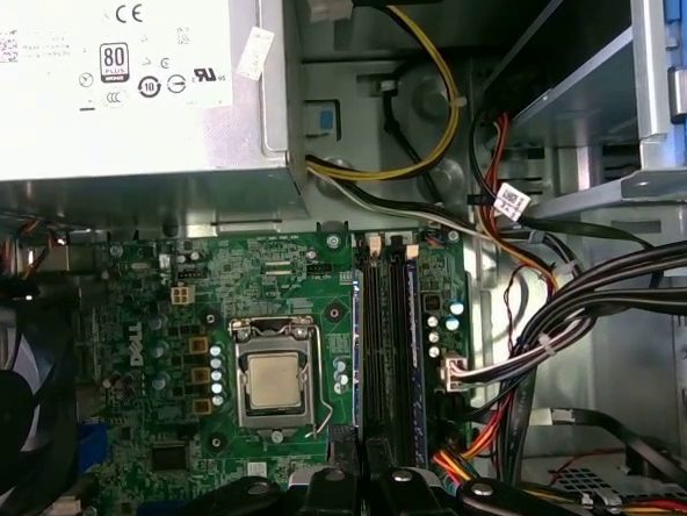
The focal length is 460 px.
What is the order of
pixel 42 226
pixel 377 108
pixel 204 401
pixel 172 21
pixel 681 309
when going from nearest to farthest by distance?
pixel 172 21 < pixel 681 309 < pixel 42 226 < pixel 204 401 < pixel 377 108

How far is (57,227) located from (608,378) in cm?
33.9

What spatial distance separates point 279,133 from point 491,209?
0.497 feet

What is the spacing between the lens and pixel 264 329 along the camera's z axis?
0.27m

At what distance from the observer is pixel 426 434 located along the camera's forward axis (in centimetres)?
26.0

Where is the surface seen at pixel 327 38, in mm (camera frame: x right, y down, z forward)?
(-9, -123, 259)

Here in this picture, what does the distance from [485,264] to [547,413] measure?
0.09m

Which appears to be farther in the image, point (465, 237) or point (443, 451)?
point (465, 237)

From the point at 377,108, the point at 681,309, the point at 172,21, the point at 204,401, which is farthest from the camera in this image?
the point at 377,108

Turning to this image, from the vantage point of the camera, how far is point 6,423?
176mm

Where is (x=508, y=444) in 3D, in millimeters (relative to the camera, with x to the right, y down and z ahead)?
(79, 89, 219)

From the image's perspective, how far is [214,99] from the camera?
137 mm

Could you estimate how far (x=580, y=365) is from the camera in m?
0.30

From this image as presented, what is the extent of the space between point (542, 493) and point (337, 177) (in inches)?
7.70

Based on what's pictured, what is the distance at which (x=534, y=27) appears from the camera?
0.22 metres

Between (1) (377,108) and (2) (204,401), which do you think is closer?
(2) (204,401)

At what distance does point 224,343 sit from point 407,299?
11.2cm

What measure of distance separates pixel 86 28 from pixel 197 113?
43 millimetres

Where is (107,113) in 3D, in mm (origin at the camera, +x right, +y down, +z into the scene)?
(-71, -44, 136)

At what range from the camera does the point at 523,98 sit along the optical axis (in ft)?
0.74

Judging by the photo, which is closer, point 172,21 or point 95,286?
point 172,21

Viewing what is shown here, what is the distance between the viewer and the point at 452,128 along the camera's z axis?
244 millimetres

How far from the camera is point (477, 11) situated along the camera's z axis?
8.89 inches
